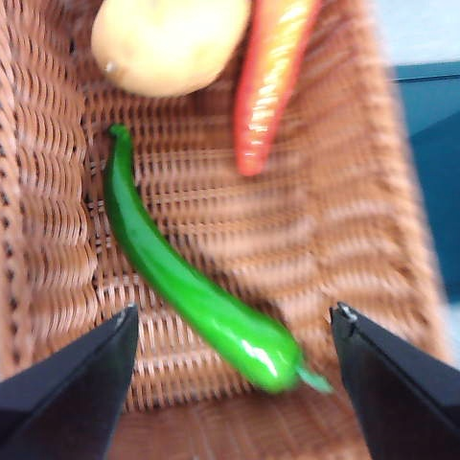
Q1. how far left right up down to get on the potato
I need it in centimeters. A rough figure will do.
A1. left: 4 centimetres, then up: 8 centimetres

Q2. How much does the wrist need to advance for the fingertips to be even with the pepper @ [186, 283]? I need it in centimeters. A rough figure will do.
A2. 8 centimetres

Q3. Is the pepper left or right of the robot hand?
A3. left

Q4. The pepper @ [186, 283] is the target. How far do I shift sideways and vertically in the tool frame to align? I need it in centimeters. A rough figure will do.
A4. left: 3 centimetres, then down: 3 centimetres

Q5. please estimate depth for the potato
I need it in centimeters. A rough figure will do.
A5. 23 centimetres

